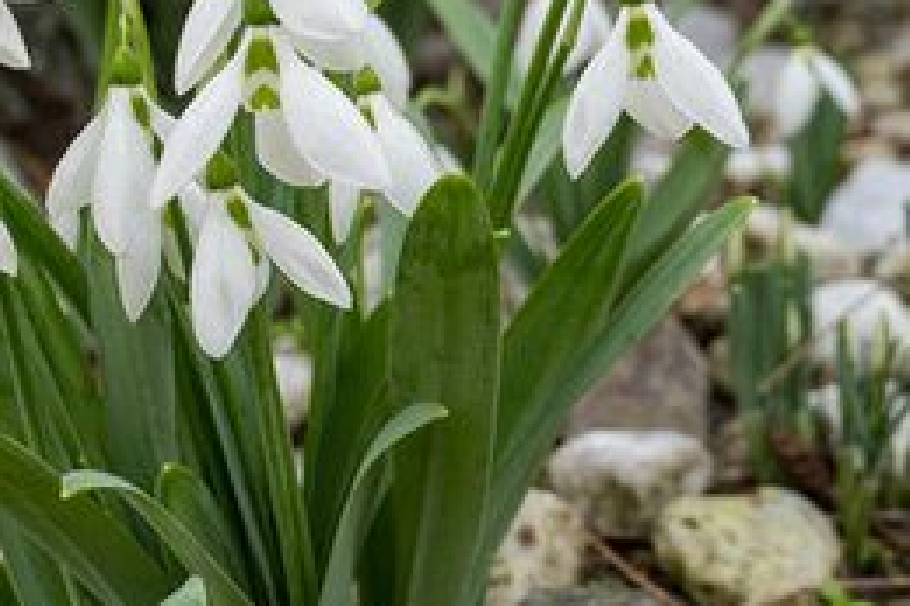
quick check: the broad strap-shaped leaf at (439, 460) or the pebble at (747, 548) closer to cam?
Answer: The broad strap-shaped leaf
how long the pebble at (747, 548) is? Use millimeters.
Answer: 41 millimeters
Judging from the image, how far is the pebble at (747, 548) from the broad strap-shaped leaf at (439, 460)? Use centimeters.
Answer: 13.5 centimeters
